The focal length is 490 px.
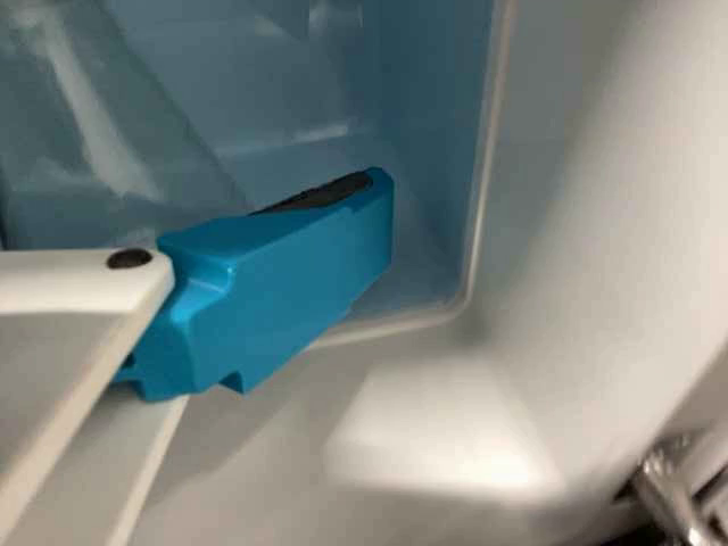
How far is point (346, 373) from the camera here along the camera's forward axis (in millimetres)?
165

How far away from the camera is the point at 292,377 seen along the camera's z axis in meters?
0.165

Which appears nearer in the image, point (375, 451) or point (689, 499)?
point (689, 499)

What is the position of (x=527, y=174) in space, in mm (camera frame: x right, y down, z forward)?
(40, -23, 117)

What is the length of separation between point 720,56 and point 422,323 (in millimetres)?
124

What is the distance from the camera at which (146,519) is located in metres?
0.139

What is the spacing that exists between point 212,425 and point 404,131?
0.461 feet

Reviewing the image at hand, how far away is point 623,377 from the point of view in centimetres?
9.5

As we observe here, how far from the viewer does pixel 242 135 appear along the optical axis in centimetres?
25.4

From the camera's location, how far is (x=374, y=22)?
0.225 m

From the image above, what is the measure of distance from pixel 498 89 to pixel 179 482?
0.455 ft

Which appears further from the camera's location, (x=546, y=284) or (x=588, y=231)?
(x=546, y=284)

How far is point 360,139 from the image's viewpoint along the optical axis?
0.254 m

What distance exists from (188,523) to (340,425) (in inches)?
1.93

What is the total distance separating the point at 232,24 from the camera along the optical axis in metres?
0.223

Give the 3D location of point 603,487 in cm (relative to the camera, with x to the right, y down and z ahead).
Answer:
(5.4, 4.8, 11.2)

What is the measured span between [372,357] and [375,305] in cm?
2.1

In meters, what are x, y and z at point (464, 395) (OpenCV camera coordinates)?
(0.033, 0.038, 0.156)

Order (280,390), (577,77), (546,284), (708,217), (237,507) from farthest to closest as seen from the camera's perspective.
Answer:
(280,390), (237,507), (546,284), (577,77), (708,217)

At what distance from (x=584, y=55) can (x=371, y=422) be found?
0.112 metres

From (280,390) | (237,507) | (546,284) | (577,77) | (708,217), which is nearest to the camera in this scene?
(708,217)

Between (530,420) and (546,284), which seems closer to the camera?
(546,284)

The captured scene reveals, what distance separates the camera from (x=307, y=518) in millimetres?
135
